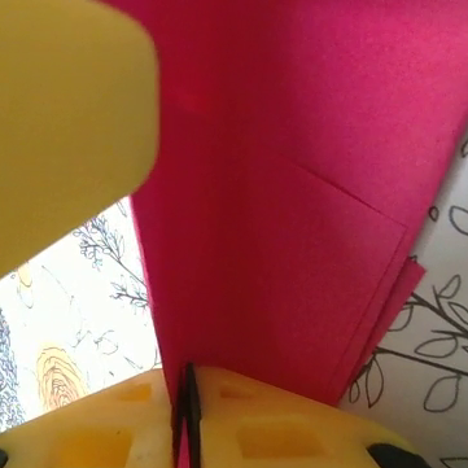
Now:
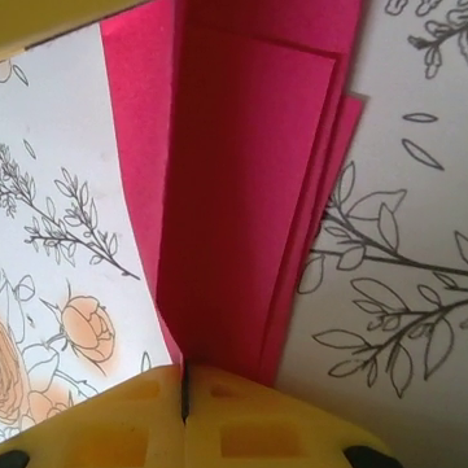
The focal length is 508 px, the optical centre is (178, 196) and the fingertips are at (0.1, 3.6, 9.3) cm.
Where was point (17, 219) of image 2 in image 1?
[103, 273]
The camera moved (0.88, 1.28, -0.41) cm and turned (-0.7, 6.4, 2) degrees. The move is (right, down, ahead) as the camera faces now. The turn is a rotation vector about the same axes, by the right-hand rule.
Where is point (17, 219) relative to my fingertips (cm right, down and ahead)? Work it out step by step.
Match in image 1: (103, 273)
Lens distortion: small
Corrected for the turn = (103, 273) rotated by (0.7, -6.4, -2) degrees = (47, 272)
Shift in y = 272 - 219 = 53 px
Pixels from centre = 272 - 196 = 76 px
Depth = (focal length × move down - pixels from centre × move ahead) / shift = (508 × 1.28 - 76 × (-0.41)) / 53 = (650.24 - (-31.16)) / 53 = 681.4 / 53 = 12.9 cm
Right of the camera = (x - centre x) × depth / focal length = (17 - 178) × 12.9 / 508 = -4.1 cm
Down from the camera = (y - centre y) × depth / focal length = (219 - 196) × 12.9 / 508 = 0.6 cm
Offset = (right, down, depth) - fingertips = (-4.1, 0.6, 12.9) - (0.1, 3.6, 9.3) = (-4.2, -3.0, 3.6) cm
Between the fingers? no
